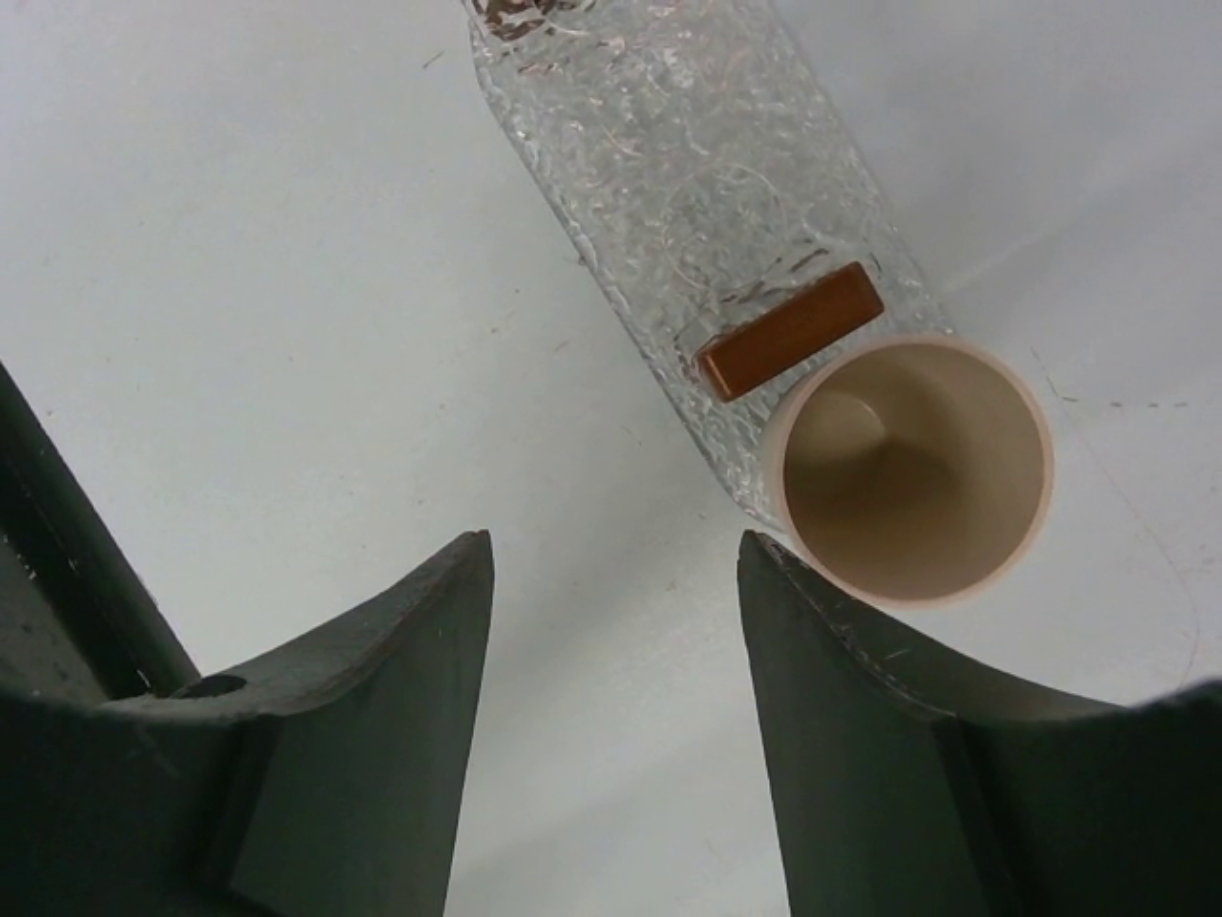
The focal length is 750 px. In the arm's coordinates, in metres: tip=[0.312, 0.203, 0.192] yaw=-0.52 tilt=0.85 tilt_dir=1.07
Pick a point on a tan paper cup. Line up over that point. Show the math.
Tan paper cup: pixel (905, 453)
Spot straight below the gripper: (629, 486)
Gap right in the picture ~ 0.109 m
Gap up in the picture ~ 0.014 m
Picture right, in the arm's axes = (cos(yaw), sin(yaw)) = (cos(-0.52), sin(-0.52)) = (0.868, -0.497)
Picture up, in the arm's axes = (-sin(yaw), cos(yaw)) = (0.497, 0.868)
Move = gap right * picture right + gap up * picture up = 0.109 * (0.868, -0.497) + 0.014 * (0.497, 0.868) = (0.102, -0.042) m
Goal = tip + move = (0.312, 0.203) + (0.102, -0.042) = (0.414, 0.161) m
Length of the move = sqrt(0.102**2 + (-0.042)**2) = 0.110 m
Lined up to begin with (within 0.02 m)? 0.110 >= 0.02, so no
